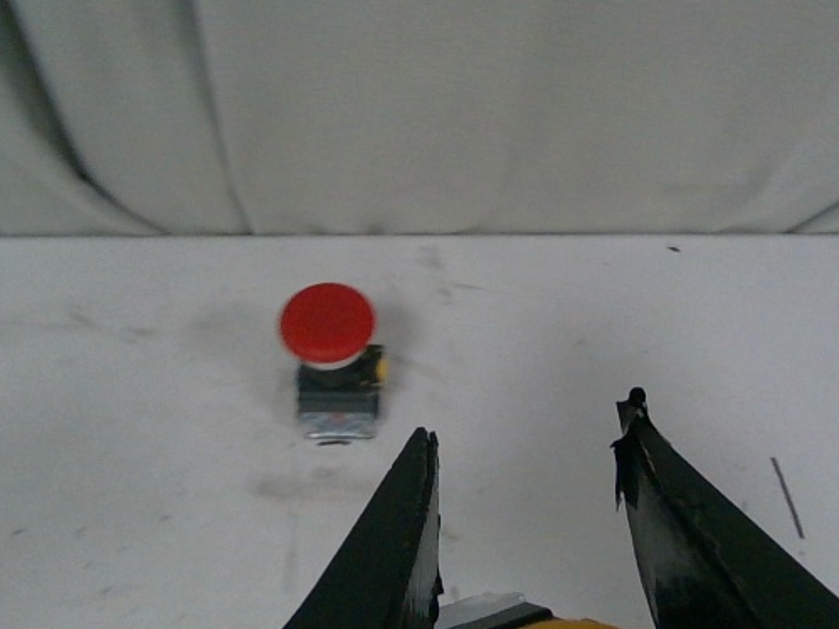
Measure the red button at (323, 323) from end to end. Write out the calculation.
Real span ≈ 3.6 cm
Edge pixels: (279, 323), (374, 323)
Span in pixels = 374 - 279 = 95 px
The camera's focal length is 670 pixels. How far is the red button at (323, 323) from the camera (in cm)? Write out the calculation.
Distance from the camera = focal length · real span / span in pixels = 670 · 3.6 / 95 = 25.4 cm
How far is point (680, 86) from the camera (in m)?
0.299
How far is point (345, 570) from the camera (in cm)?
7.0
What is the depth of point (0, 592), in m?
0.263
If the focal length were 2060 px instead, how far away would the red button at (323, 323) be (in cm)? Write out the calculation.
Distance from the camera = focal length · real span / span in pixels = 2060 · 3.6 / 95 = 78.1 cm
